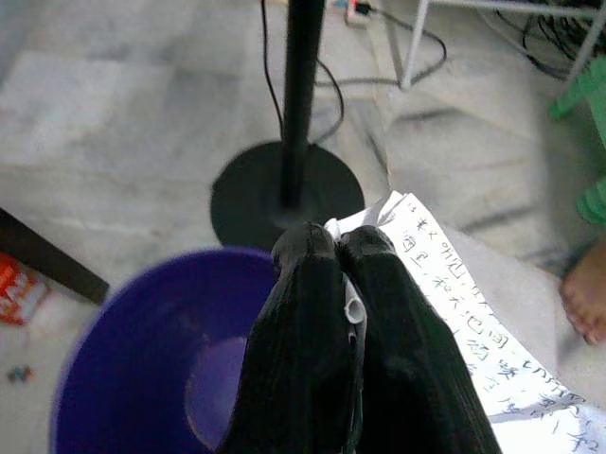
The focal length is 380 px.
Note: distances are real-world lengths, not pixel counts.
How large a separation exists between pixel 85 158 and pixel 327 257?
819 millimetres

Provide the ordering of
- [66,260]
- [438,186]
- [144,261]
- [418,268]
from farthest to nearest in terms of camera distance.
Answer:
[438,186], [144,261], [66,260], [418,268]

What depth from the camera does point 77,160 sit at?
748 millimetres

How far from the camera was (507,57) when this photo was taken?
3.237 ft

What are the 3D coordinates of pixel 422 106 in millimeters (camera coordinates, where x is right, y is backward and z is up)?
(279, -889, 274)

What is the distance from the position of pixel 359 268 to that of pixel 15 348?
0.739m

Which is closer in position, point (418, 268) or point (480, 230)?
point (418, 268)

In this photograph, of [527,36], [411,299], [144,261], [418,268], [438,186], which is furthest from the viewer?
[527,36]

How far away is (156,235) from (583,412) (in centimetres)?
69.9

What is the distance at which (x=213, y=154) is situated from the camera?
2.572 ft

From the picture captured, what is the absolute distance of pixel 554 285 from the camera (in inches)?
29.90

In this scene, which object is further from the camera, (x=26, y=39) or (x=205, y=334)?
(x=26, y=39)

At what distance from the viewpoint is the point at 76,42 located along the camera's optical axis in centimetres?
86.3

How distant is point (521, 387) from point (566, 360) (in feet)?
2.513

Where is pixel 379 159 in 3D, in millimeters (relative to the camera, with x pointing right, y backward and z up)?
(163, -820, 138)

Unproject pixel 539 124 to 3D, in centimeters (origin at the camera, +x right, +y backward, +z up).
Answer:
(56.8, -91.2, 23.9)

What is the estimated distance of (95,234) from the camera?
690mm

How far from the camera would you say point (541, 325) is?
719 mm

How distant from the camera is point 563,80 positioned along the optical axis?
97.3 cm

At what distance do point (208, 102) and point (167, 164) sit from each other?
174mm

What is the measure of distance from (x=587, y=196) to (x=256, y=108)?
74.3cm

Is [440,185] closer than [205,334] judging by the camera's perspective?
No

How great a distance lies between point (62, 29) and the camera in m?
0.874
